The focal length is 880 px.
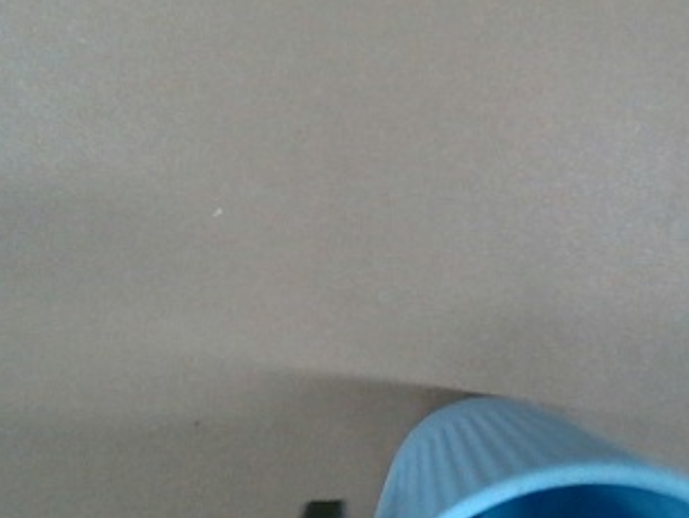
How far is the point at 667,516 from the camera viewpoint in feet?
0.572

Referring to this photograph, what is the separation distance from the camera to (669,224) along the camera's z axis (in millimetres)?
219

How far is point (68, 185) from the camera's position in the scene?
0.728ft

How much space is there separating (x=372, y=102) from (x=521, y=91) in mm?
38

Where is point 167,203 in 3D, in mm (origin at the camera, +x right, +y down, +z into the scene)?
(-43, -14, 222)

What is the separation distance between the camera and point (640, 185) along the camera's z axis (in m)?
0.219

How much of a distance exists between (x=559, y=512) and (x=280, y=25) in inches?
5.45

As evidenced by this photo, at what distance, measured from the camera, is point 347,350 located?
222mm

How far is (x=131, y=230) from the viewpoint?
222 mm

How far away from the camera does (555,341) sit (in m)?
0.221

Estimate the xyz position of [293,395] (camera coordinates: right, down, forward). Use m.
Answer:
(-0.012, 0.034, 0.223)

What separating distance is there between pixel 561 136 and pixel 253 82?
7.9cm

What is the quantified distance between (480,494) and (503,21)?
0.134 m

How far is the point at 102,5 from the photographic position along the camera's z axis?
22.0cm

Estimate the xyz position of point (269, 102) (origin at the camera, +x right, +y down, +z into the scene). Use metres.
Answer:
(-0.018, -0.039, 0.220)

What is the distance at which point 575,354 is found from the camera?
22.1cm

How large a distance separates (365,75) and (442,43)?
21 mm

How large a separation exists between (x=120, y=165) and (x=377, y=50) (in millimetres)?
69
